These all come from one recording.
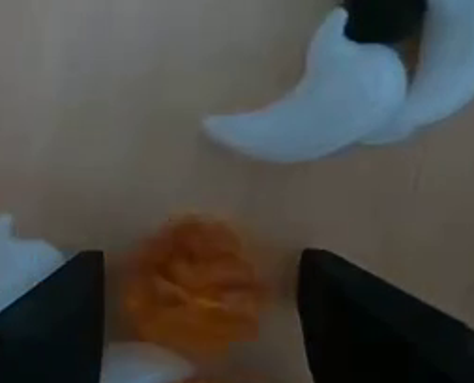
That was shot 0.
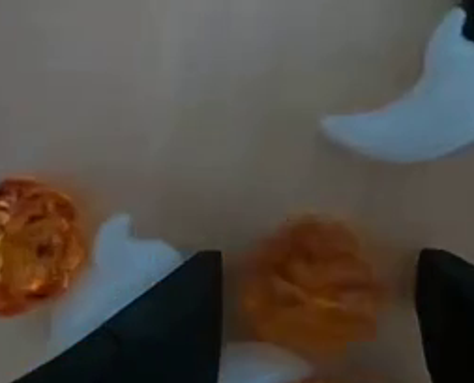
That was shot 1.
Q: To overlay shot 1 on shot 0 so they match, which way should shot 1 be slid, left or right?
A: Left
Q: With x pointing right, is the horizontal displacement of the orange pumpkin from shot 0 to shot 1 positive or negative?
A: Positive
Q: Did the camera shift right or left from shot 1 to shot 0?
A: Right
